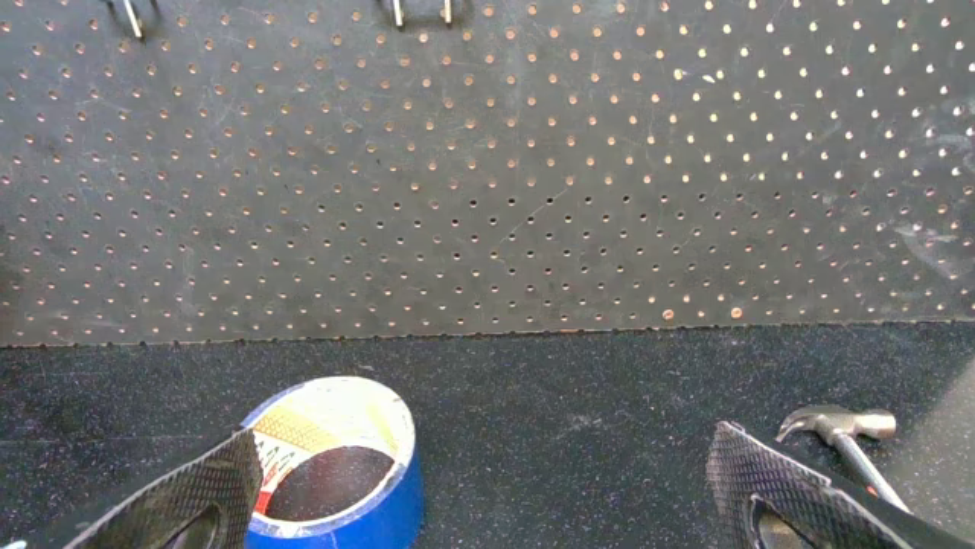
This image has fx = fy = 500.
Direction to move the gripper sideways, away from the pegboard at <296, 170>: right.
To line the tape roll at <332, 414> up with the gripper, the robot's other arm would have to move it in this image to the right.
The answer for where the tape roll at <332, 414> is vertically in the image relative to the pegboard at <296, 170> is down.
